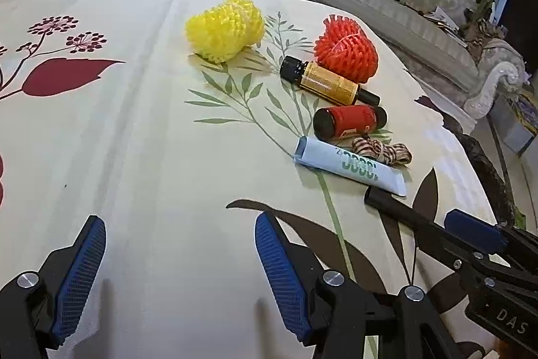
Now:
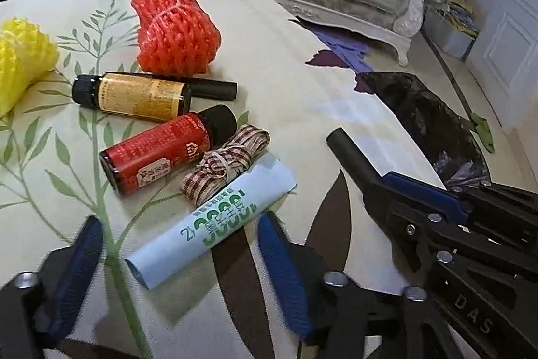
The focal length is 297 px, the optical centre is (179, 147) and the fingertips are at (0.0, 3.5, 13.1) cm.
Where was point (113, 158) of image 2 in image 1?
[333, 114]
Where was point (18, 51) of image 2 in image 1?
[246, 22]
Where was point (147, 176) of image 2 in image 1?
[345, 129]
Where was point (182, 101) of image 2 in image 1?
[357, 95]
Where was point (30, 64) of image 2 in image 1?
[249, 35]
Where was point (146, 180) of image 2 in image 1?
[343, 132]
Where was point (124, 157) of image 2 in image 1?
[339, 116]
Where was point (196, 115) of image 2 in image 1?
[368, 105]
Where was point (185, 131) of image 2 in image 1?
[367, 115]
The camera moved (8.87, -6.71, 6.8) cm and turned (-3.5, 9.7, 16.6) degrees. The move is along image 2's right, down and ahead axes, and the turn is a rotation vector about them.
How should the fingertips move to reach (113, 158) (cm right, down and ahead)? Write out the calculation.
Match in image 1: (333, 114)
Lens distortion: too large to triangulate
Depth by eye ~ 13.0 cm
Right of the camera = (x - centre x) * depth / focal length = (113 - 179) * 13.0 / 297 = -2.9 cm
Down from the camera = (y - centre y) * depth / focal length = (158 - 147) * 13.0 / 297 = 0.5 cm
From the fingertips = (right, down, depth) - fingertips = (-2.9, 0.5, 13.0) - (0.0, 3.5, 13.1) = (-2.9, -3.0, -0.1) cm
Between the fingers? no
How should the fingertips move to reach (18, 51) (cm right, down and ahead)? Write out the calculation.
Match in image 1: (246, 22)
Lens distortion: too large to triangulate
Depth by eye ~ 16.7 cm
Right of the camera ~ -10.6 cm
Down from the camera ~ -6.3 cm
From the fingertips = (right, down, depth) - fingertips = (-10.6, -6.3, 16.7) - (0.0, 3.5, 13.1) = (-10.6, -9.8, 3.6) cm
Between the fingers? no
